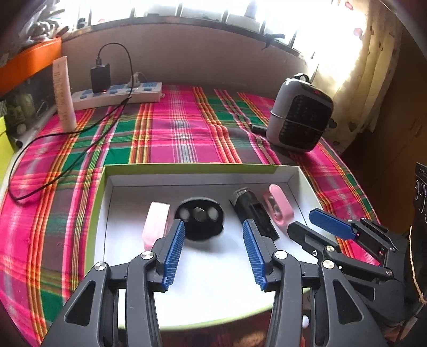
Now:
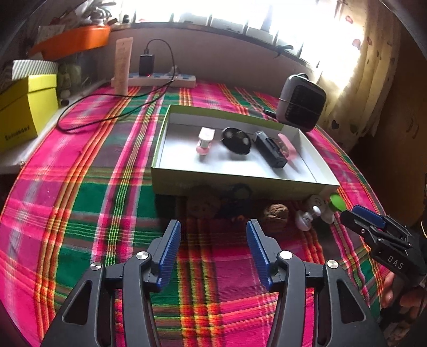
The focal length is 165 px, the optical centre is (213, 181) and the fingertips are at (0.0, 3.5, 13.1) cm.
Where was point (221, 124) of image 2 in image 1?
[186, 179]
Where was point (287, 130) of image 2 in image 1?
[281, 171]
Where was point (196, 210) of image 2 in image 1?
out of view
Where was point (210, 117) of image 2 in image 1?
[169, 173]
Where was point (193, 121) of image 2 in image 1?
[145, 181]
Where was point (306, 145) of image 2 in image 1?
[306, 194]
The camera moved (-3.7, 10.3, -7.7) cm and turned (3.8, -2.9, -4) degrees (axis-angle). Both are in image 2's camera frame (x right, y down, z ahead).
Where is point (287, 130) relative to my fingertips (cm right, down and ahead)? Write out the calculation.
Match in image 1: (281, 171)
Lens distortion: too large to triangulate
Depth by eye ≈ 27.9 cm
Right of the camera ≈ 13.9 cm
Down from the camera ≈ -9.7 cm
From the fingertips = (right, down, depth) − fingertips = (13.9, -9.7, 27.9) − (0.0, 3.5, 13.1) = (13.9, -13.2, 14.8) cm
Is that point where the fingertips would close? no
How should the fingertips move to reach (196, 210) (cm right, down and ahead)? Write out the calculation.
Match in image 1: out of view, so can't triangulate
Depth by eye ≈ 14.0 cm
Right of the camera = (x − centre x) × depth ÷ focal length = (196 − 213) × 14.0 ÷ 165 = -1.4 cm
Down from the camera = (y − centre y) × depth ÷ focal length = (210 − 181) × 14.0 ÷ 165 = 2.5 cm
From the fingertips = (right, down, depth) − fingertips = (-1.4, 2.5, 14.0) − (0.0, 3.5, 13.1) = (-1.4, -1.0, 0.9) cm
Is that point where the fingertips would close? maybe
